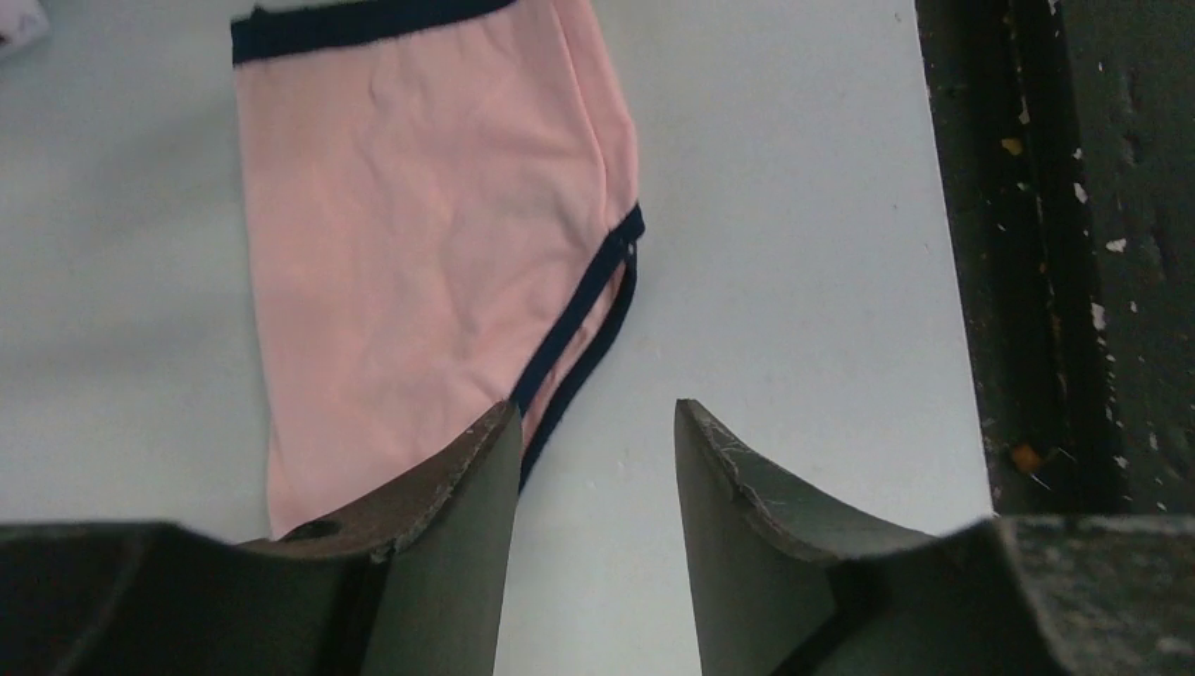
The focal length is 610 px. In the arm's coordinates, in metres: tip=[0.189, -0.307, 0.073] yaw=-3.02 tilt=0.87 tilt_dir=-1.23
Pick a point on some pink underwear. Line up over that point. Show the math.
Pink underwear: pixel (437, 130)
Going straight down, the gripper lands at: (642, 388)
Error right in the image ≈ -0.075 m
Error up in the image ≈ 0.094 m
Image right, in the arm's axes = (cos(yaw), sin(yaw)) = (cos(-3.02), sin(-3.02)) = (-0.993, -0.121)
Image up, in the arm's axes = (-sin(yaw), cos(yaw)) = (0.121, -0.993)
Move = error right × image right + error up × image up = -0.075 × (-0.993, -0.121) + 0.094 × (0.121, -0.993) = (0.086, -0.084) m
Goal = tip + move = (0.189, -0.307) + (0.086, -0.084) = (0.275, -0.391) m
Distance to move = √(0.086² + (-0.084)²) = 0.120 m
Lined up before moving (within 0.02 m)? 0.120 ≥ 0.02, so no
